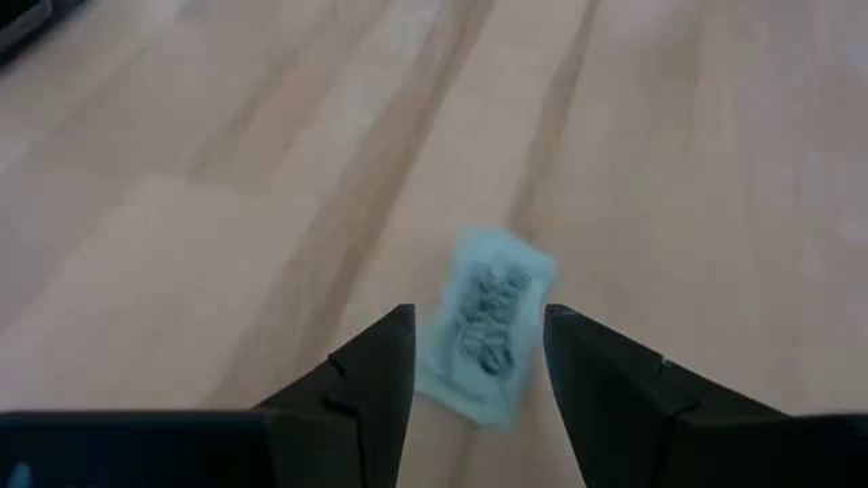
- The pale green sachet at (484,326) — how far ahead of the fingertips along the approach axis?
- approx. 0.5in
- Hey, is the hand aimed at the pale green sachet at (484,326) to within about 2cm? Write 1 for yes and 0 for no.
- 1
